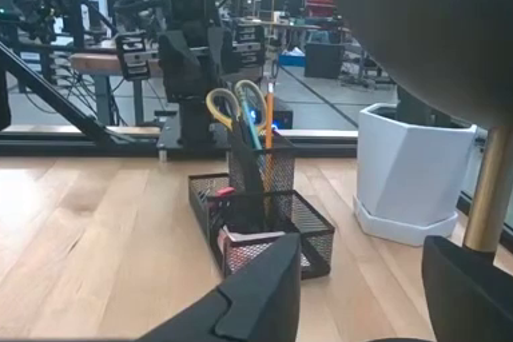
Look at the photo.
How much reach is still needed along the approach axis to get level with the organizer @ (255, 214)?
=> Roughly 34.9 centimeters ahead of the tips.
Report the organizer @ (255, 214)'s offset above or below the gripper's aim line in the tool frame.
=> You'd move 13.7 centimeters down.
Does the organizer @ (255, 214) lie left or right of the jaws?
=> From what I can see, left.
